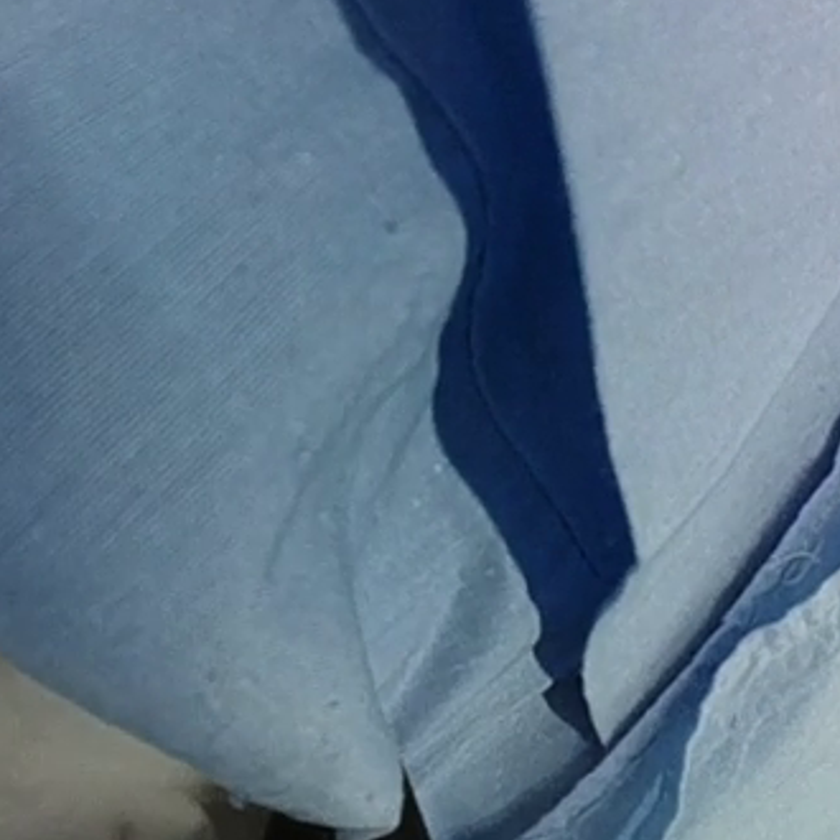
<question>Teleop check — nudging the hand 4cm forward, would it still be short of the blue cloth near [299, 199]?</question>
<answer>no</answer>
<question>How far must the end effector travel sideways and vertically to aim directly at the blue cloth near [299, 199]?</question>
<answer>left by 0.5cm; up by 6.6cm</answer>
